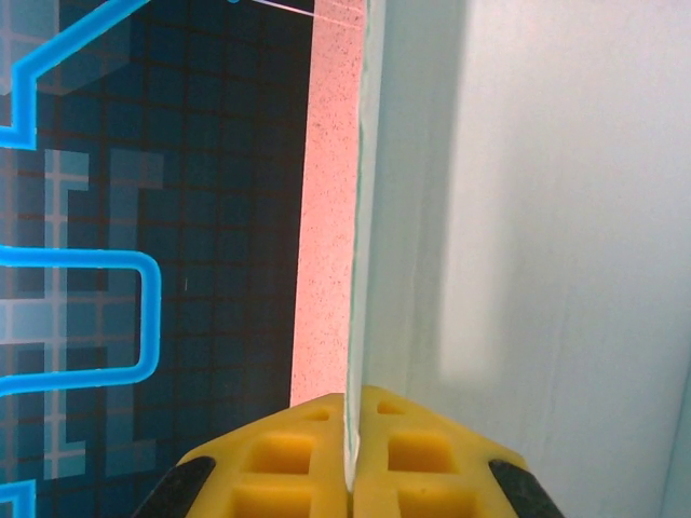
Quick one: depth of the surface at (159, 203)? 0.408 m
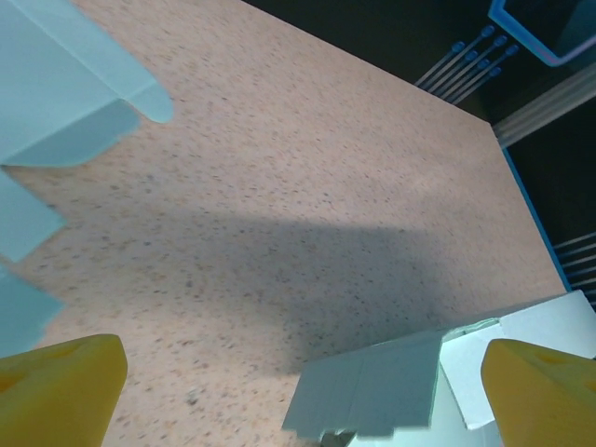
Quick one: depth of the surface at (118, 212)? 0.242 m
